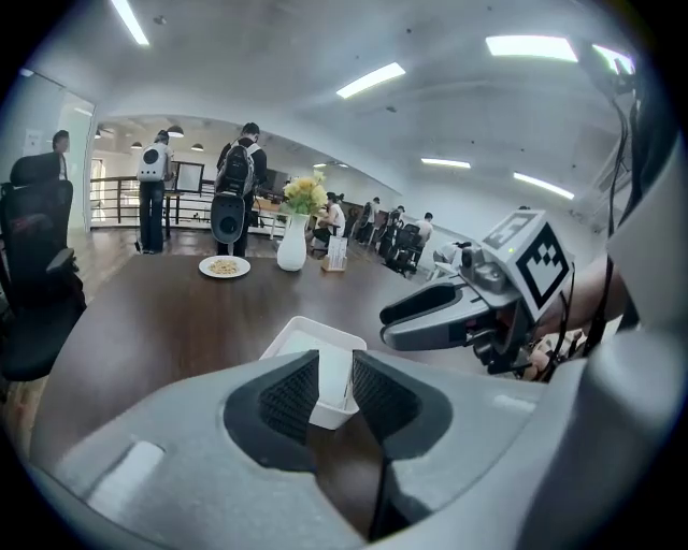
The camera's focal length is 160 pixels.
depth from camera for the point at (473,220)
334.3 cm.
Could you work out the distance between the point at (235,263) and the point at (407,248)?
287.1 cm.
Not the pixel distance, the real one: how far is the point at (238,285) from the point at (404,281)?
76.6 cm.
Say whether the point at (404,281) sits closer to the lens than the point at (270,245) does. (yes/no)
Yes.
Of the point at (315,355) and the point at (238,285), which is a longer way from the camera?
The point at (238,285).
